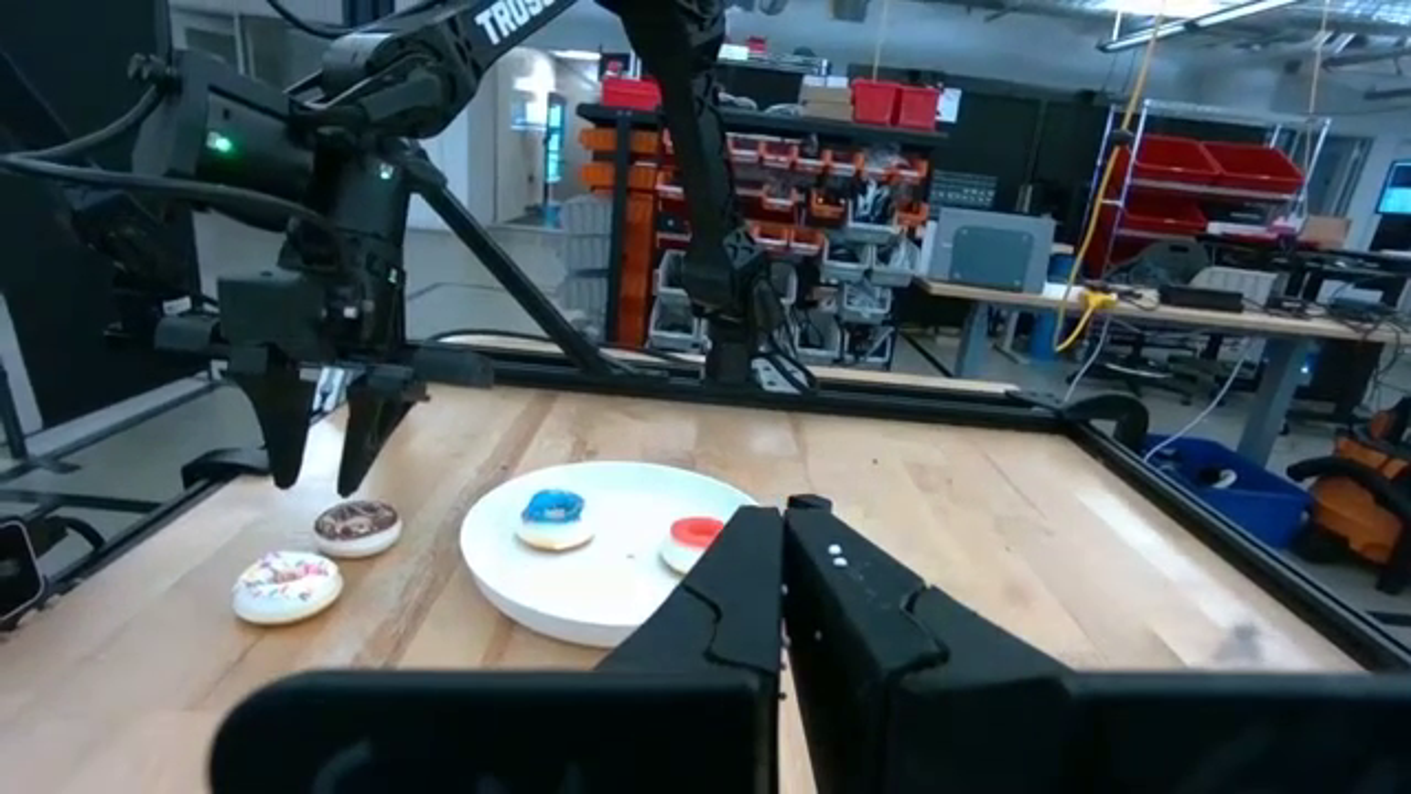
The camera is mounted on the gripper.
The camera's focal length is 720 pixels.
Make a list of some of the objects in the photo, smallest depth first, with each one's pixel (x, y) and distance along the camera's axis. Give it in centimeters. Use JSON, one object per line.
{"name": "wooden workbench", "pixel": [124, 684], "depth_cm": 30.8}
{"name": "white sprinkled donut", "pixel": [281, 587], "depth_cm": 36.0}
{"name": "white plate", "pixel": [598, 594], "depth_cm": 39.6}
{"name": "red frosted donut", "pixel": [697, 532], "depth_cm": 44.4}
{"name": "blue frosted donut", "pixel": [547, 506], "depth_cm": 45.9}
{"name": "red plastic bin", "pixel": [874, 102], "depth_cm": 198.4}
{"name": "red plastic bin", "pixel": [916, 109], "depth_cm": 199.9}
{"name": "gray metal box", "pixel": [1008, 252], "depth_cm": 204.8}
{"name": "blue plastic bin", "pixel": [1268, 506], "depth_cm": 210.5}
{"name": "wooden workbench", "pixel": [1288, 340], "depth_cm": 234.8}
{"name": "red plastic bin", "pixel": [1244, 166], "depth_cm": 342.1}
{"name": "red plastic bin", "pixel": [1178, 159], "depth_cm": 347.7}
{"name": "red plastic bin", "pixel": [1160, 215], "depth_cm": 351.5}
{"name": "metal shelving rack", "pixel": [1304, 137], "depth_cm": 365.8}

